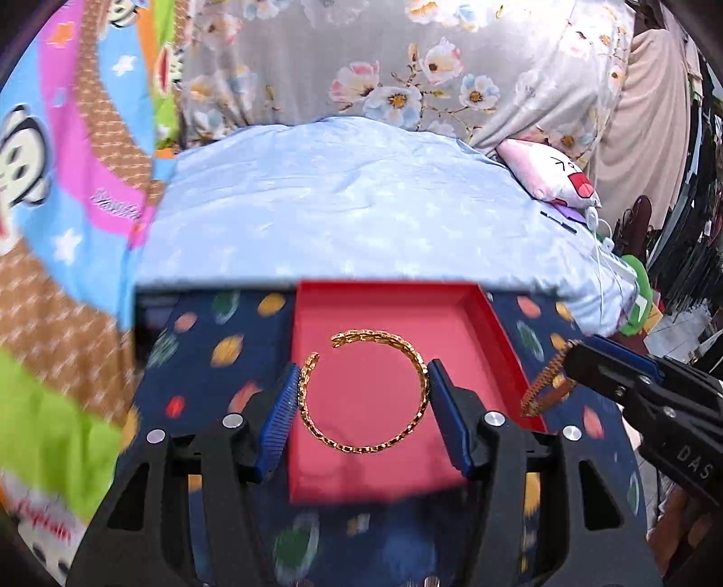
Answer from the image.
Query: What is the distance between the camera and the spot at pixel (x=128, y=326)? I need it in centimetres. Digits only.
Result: 28.3
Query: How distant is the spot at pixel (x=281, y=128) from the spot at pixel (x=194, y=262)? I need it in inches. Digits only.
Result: 29.7
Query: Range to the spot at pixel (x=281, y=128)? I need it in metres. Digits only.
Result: 0.853
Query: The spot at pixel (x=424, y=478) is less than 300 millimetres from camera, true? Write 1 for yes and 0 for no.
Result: 1
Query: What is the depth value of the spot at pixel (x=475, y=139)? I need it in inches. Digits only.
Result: 37.4
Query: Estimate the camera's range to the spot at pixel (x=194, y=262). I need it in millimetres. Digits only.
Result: 344
